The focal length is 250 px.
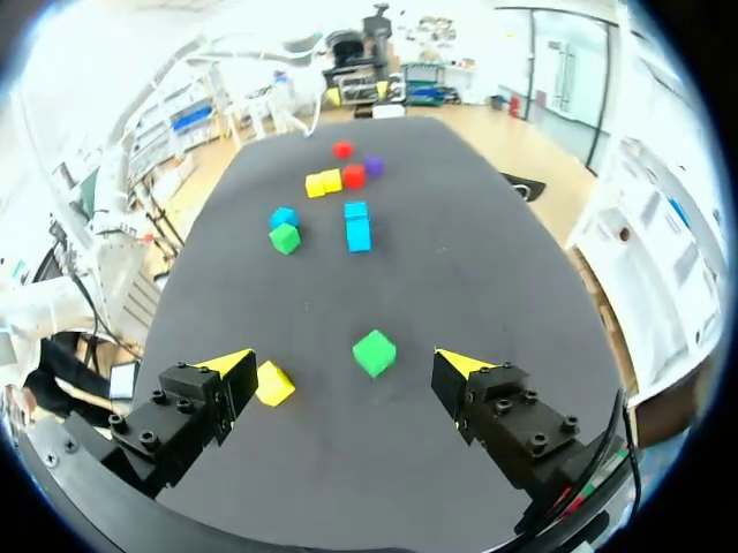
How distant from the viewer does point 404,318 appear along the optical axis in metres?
0.264

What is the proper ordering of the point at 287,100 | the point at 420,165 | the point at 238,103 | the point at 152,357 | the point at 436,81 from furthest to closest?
1. the point at 436,81
2. the point at 287,100
3. the point at 238,103
4. the point at 420,165
5. the point at 152,357

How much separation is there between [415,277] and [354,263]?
8.2cm

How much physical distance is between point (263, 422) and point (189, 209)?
247.9 cm

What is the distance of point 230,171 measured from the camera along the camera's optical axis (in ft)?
1.916

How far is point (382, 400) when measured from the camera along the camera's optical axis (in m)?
0.209

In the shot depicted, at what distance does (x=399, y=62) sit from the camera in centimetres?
271.4

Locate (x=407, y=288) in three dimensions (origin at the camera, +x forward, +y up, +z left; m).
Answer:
(0.289, -0.025, -0.066)

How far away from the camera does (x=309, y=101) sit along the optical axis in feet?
10.743

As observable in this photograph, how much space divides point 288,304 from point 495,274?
27.0cm

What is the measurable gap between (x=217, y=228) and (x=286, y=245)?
19.2 cm

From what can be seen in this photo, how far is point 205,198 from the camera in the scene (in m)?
2.062

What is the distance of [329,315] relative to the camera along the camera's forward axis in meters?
0.278

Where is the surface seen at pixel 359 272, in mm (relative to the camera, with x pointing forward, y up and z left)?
(312, -6, -8)

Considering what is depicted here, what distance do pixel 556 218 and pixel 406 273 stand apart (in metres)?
1.901

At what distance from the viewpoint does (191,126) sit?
318.4cm

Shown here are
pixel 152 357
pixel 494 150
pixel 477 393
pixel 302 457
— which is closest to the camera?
pixel 477 393

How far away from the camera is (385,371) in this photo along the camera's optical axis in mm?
228

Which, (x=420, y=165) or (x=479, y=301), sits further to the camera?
(x=420, y=165)

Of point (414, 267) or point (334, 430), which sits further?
point (414, 267)

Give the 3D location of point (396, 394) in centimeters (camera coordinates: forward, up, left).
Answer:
(21.1, -12.3, -4.2)

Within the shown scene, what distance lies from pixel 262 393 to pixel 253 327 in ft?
0.330

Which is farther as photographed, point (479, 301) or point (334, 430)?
point (479, 301)
